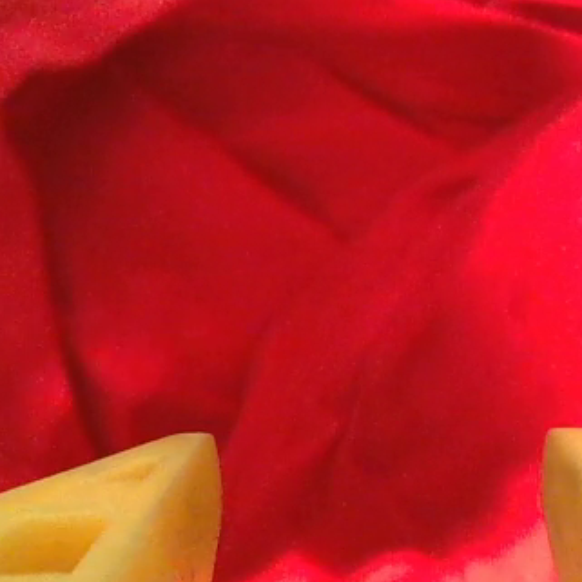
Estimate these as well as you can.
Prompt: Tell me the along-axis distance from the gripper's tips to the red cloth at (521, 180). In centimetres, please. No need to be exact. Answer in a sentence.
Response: The approach-axis offset between the TCP and the red cloth at (521, 180) is 4cm.

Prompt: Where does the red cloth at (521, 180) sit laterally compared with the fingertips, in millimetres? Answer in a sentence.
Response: To line the gripper up with the red cloth at (521, 180), it needs to move 23mm to the right.

